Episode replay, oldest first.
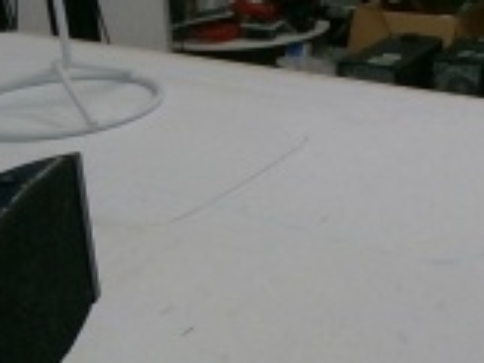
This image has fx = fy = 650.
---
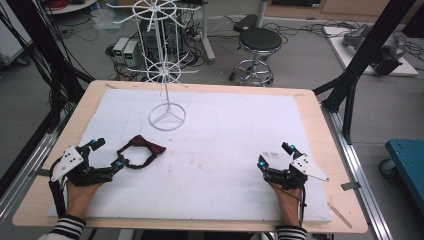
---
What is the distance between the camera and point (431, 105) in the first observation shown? 16 inches
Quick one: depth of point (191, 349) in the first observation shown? 8 inches
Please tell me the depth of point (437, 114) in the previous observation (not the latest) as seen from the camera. 15 inches
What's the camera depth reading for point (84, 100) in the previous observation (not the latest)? 18 inches
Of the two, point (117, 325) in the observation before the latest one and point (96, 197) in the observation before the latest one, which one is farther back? Point (96, 197) in the observation before the latest one
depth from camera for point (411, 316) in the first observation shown 8 inches
